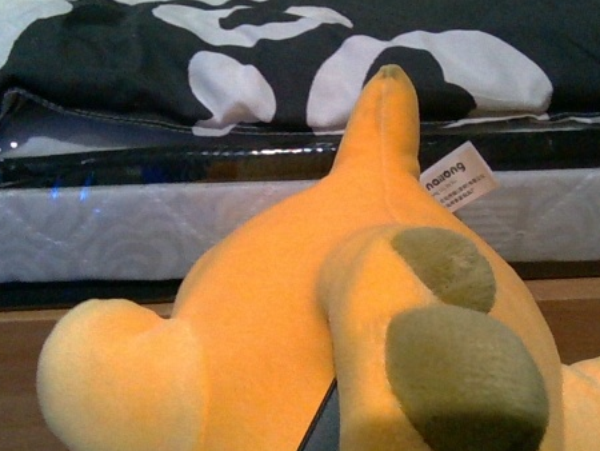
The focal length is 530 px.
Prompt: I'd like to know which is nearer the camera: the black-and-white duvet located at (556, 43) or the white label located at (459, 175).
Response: The white label.

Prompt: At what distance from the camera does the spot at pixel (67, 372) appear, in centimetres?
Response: About 12.8 centimetres.

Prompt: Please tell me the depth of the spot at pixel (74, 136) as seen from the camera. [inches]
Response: Depth: 10.3 inches.

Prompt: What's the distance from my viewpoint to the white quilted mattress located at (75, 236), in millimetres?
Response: That's 270 millimetres.

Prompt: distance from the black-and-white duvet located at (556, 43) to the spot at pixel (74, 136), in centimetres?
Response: Approximately 24.5 centimetres.

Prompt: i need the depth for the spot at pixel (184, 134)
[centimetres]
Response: It's about 25.8 centimetres away.

